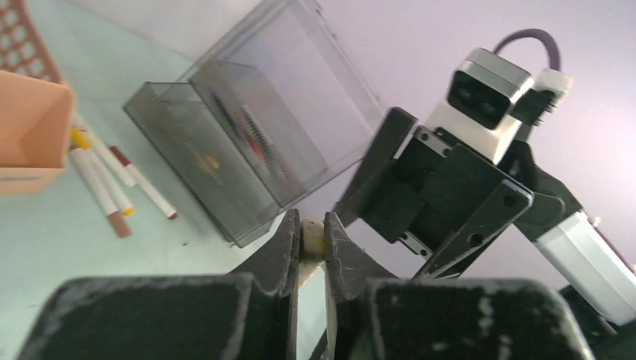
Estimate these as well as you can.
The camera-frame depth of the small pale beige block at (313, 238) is 10.8 cm.
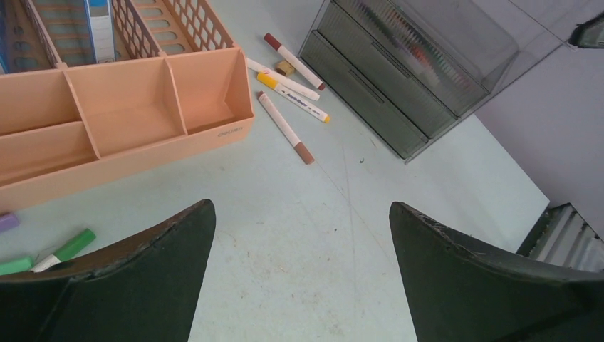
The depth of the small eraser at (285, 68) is 46.7 cm.
